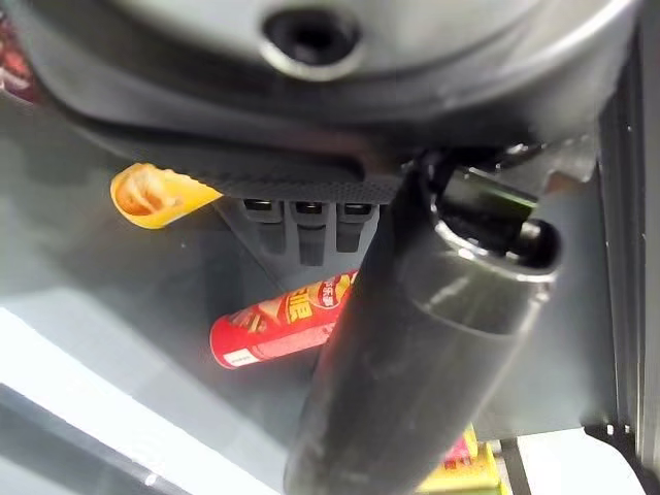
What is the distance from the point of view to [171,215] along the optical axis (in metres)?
0.295

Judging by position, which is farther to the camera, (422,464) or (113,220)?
(113,220)

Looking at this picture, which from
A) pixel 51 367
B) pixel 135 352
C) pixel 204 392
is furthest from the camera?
pixel 204 392

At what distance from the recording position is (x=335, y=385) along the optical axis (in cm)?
6.7

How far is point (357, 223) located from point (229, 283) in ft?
0.963

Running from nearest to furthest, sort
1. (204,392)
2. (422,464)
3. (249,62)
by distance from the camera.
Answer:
1. (249,62)
2. (422,464)
3. (204,392)

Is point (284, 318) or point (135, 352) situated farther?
point (284, 318)

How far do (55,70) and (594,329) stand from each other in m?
0.642

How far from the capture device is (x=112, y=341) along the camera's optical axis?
0.248 metres

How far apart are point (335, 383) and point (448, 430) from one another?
0.080 ft

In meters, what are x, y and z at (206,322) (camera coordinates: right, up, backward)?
(-0.149, -0.068, -0.340)

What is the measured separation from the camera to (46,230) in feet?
0.772

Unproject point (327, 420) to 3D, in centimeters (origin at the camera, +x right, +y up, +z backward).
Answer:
(-0.4, -3.5, -6.8)

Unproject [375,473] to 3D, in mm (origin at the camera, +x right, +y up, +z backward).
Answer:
(7, -45, -66)

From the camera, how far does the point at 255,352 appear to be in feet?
1.097

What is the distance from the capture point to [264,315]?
338mm

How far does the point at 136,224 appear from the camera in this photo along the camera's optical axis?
11.95 inches

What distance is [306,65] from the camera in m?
0.043

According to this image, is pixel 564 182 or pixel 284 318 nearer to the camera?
pixel 564 182

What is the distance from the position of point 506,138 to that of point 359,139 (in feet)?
0.081

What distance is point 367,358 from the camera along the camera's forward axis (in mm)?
61

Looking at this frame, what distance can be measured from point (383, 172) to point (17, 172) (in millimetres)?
304

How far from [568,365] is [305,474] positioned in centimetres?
64.4
